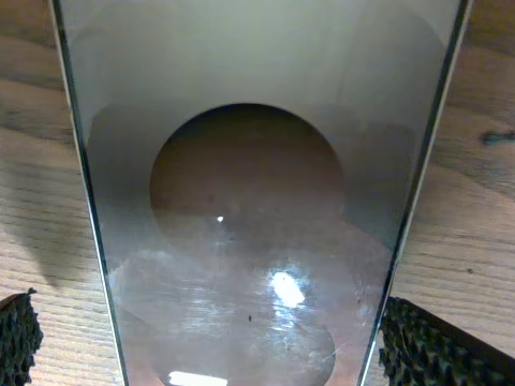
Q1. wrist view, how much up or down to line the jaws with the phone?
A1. Up 55 mm.

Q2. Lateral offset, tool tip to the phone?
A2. Right 10 mm.

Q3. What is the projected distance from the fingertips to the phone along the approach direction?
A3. 13 mm.

